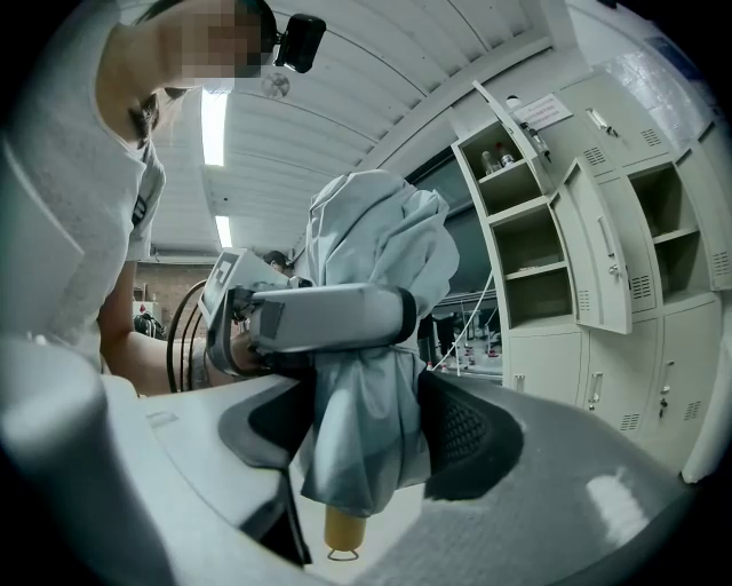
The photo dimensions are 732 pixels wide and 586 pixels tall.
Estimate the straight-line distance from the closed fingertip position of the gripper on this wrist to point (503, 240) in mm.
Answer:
1137

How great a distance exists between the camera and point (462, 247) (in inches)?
55.41

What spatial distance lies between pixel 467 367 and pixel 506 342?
1268 millimetres

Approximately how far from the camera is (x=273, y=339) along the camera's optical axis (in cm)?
7.0

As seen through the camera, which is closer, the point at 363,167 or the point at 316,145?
the point at 316,145

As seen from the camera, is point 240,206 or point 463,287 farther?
point 240,206

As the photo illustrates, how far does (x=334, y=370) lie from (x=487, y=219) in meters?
0.78

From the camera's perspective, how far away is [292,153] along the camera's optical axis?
5.259 ft

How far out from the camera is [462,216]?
4.486ft

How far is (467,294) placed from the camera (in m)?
1.34

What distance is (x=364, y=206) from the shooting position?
92mm

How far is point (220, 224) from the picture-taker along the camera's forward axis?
6.921 ft

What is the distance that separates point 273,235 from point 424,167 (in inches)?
121.14

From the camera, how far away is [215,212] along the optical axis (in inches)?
85.00

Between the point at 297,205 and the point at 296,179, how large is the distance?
23.22 inches

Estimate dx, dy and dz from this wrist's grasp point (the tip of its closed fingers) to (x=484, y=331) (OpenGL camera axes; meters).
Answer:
(1.230, -0.389, -1.441)

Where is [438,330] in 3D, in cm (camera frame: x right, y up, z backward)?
(79.7, -45.6, -177.3)

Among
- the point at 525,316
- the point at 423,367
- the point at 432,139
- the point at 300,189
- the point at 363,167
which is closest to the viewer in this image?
the point at 423,367

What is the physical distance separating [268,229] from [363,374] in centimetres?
373.3

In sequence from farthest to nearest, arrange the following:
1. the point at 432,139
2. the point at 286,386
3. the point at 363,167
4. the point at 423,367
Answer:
the point at 363,167 > the point at 432,139 > the point at 423,367 > the point at 286,386

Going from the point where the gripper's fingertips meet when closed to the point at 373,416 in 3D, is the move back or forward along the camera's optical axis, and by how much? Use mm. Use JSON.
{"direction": "back", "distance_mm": 36}

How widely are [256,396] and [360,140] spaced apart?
89.60 inches

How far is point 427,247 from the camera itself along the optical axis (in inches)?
3.66

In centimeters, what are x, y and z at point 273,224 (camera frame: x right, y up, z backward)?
(-173.2, 120.2, -293.4)

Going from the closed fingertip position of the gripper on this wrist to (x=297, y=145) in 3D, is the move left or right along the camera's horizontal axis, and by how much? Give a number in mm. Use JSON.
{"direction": "left", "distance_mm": 741}

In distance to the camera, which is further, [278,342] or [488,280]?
[488,280]

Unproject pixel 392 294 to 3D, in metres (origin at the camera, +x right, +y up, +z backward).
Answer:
(0.012, -0.003, -0.073)
